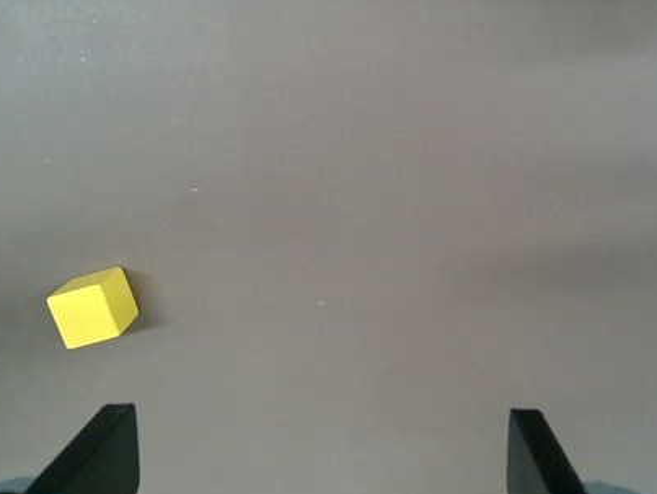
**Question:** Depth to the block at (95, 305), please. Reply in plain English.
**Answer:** Measured from the camera, the block at (95, 305) is 0.540 meters away.

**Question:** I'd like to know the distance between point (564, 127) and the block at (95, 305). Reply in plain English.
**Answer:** The estimated distance from the block at (95, 305) to point (564, 127) is 0.422 meters.

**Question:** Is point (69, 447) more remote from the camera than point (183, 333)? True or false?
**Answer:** false

